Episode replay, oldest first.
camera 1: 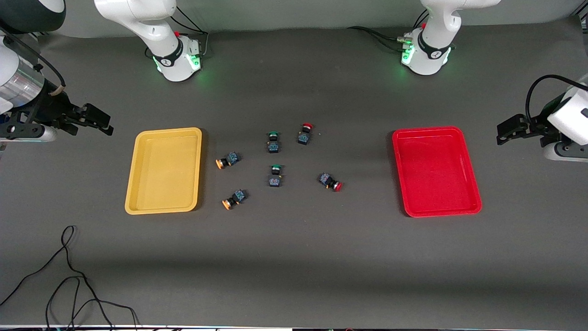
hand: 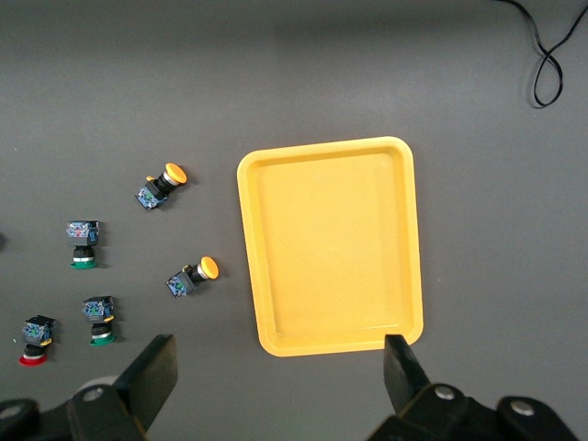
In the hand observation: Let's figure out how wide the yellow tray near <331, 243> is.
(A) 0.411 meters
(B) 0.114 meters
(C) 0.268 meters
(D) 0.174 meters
C
